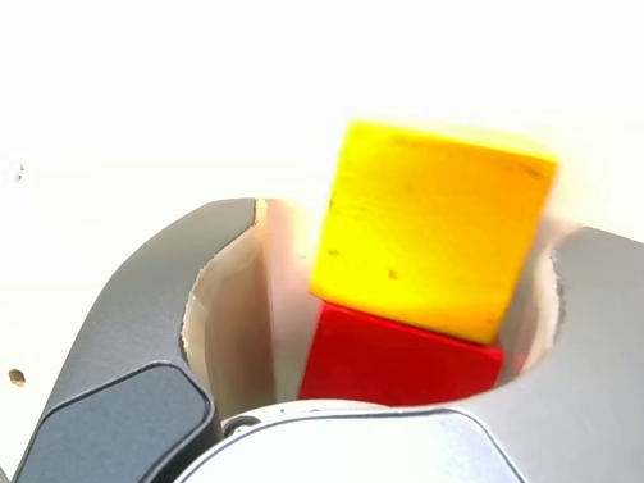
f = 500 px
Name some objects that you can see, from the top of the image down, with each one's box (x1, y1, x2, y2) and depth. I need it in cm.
- yellow cube: [311, 123, 557, 345], 10.1 cm
- red cube: [300, 302, 503, 406], 11.4 cm

